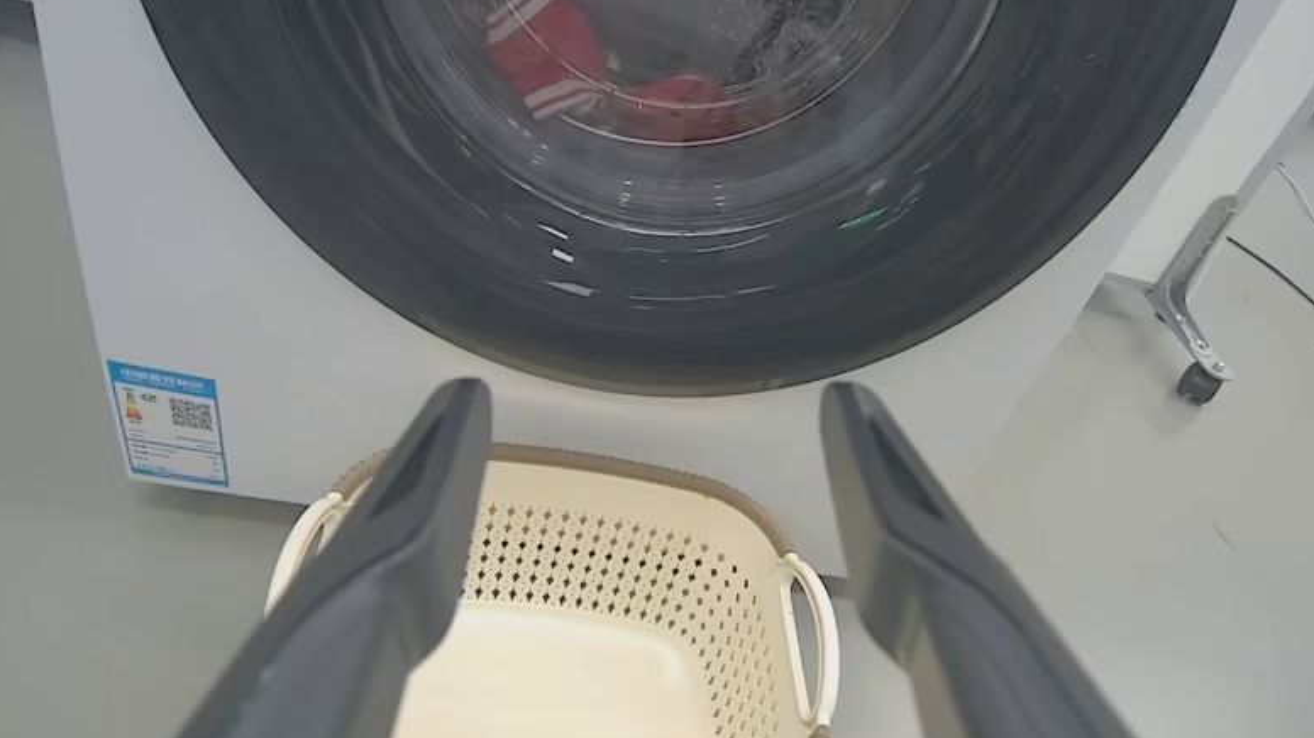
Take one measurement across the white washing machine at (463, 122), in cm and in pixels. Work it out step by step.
Physical size ~ 52.9 cm
Endpoints: (56, 122), (1170, 122)
Size in pixels = 1170 - 56 = 1114 px
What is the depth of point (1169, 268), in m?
1.15
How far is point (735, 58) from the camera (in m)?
0.46
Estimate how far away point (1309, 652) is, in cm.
76.8
